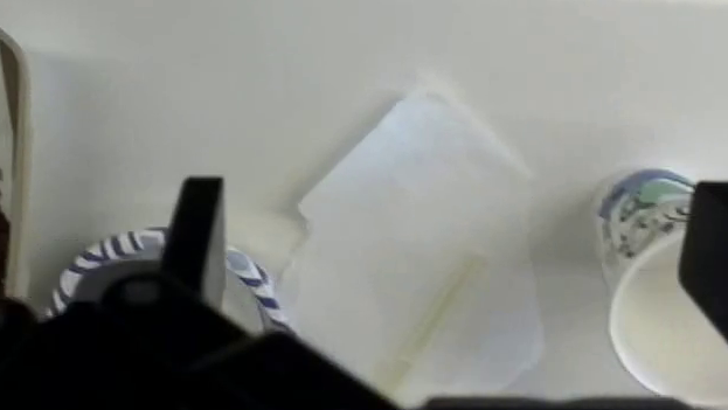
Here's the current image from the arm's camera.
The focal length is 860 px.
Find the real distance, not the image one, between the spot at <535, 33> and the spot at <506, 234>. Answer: About 11.6 cm.
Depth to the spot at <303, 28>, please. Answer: About 46.3 cm.
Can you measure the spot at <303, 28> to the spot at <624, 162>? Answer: About 19.0 cm.
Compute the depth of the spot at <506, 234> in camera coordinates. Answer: About 50.0 cm.
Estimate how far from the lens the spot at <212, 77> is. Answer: About 47.7 cm.
